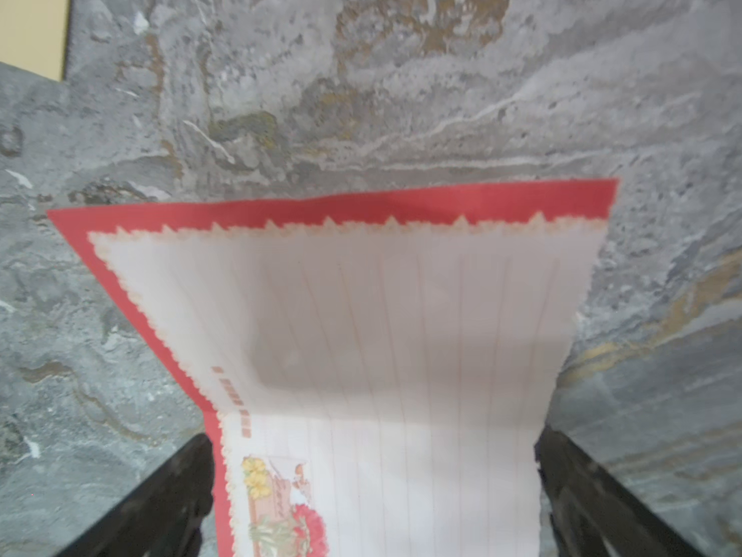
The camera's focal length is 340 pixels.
Horizontally, the paper at (345, 454) is offset from the gripper to the left.
Looking down the gripper's axis, the fingertips are behind the paper at (345, 454) by 2.0 centimetres.
